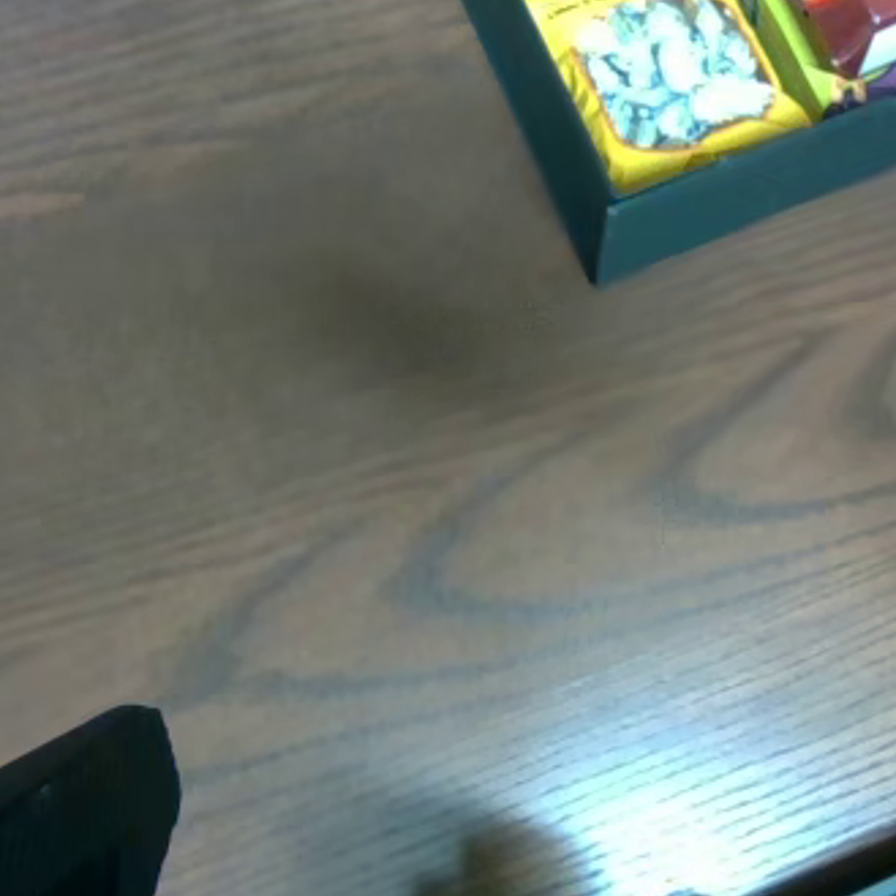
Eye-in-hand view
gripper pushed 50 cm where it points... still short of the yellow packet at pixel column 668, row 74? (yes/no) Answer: no
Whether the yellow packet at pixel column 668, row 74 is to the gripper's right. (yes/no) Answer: yes
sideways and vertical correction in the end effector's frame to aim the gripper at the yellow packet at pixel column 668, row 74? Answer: right: 4.1 cm, then up: 4.9 cm
